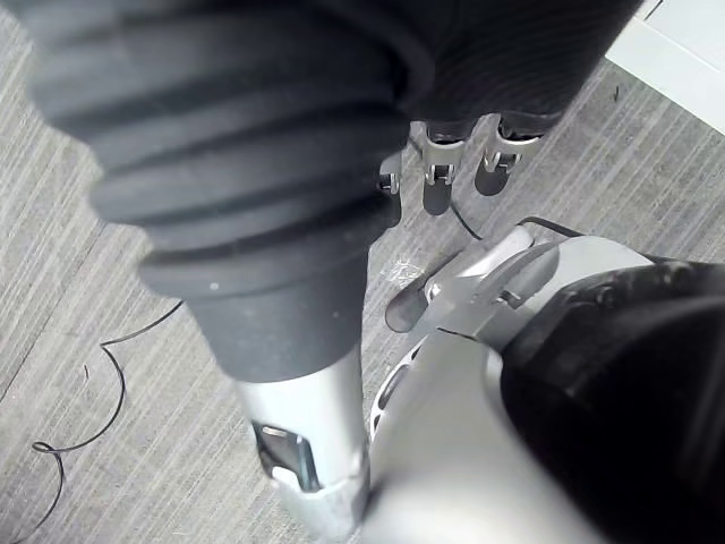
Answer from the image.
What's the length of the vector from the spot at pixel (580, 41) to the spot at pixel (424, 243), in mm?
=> Approx. 550 millimetres
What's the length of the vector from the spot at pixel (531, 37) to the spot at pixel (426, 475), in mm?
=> Approx. 100 millimetres
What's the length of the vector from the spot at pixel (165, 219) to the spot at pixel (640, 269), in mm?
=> Approx. 126 millimetres
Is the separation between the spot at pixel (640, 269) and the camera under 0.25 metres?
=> Yes
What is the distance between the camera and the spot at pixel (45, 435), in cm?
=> Approx. 74.6 centimetres
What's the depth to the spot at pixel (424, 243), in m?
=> Approx. 0.615 metres
